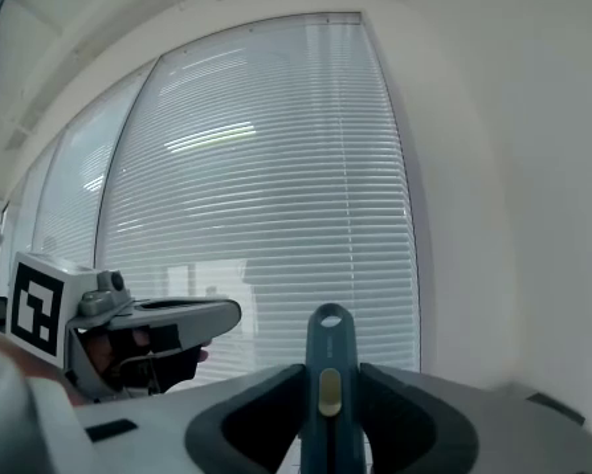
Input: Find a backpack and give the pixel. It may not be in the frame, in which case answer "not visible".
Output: not visible
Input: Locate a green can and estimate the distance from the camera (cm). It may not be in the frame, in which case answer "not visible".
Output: not visible
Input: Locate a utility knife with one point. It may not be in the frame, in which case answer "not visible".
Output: [327, 397]
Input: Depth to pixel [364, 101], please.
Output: I'd say 54.5 cm.
